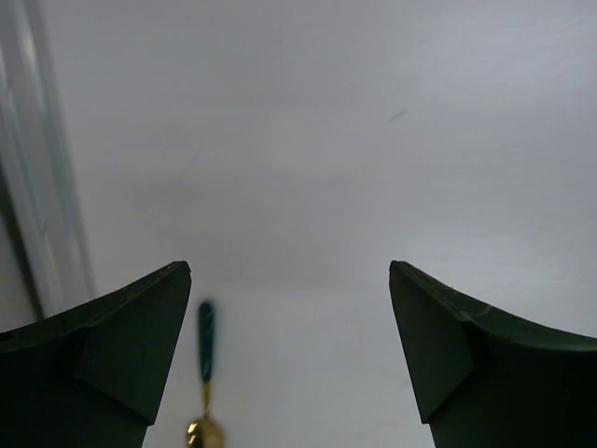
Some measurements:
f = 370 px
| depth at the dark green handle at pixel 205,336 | 32.9 centimetres |
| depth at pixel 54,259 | 33.1 centimetres |
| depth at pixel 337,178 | 26.9 centimetres |
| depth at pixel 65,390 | 7.2 centimetres |
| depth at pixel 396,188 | 26.6 centimetres |
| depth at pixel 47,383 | 6.7 centimetres |
